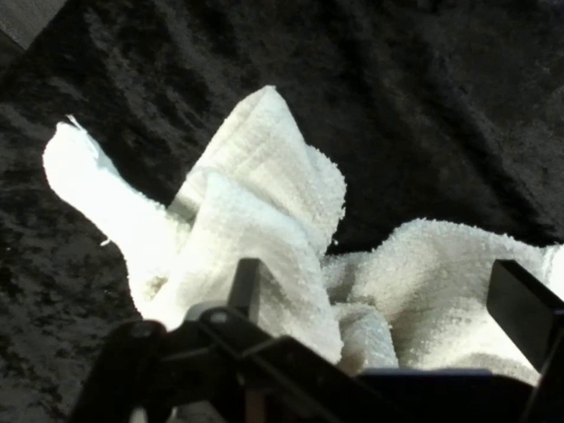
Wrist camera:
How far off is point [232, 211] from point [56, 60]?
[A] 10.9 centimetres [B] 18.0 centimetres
[A] 10.9 centimetres
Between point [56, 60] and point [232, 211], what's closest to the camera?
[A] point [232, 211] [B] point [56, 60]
[A] point [232, 211]
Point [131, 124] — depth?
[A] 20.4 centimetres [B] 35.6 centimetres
[A] 20.4 centimetres
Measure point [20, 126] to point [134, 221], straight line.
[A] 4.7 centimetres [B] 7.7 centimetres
[B] 7.7 centimetres
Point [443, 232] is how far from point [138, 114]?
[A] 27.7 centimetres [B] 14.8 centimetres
[B] 14.8 centimetres
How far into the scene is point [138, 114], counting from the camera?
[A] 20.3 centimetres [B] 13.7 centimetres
[A] 20.3 centimetres
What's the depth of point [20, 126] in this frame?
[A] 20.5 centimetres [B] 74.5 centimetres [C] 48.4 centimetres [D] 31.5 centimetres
[A] 20.5 centimetres
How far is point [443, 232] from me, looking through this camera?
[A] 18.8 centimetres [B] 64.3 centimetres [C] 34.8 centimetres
[A] 18.8 centimetres
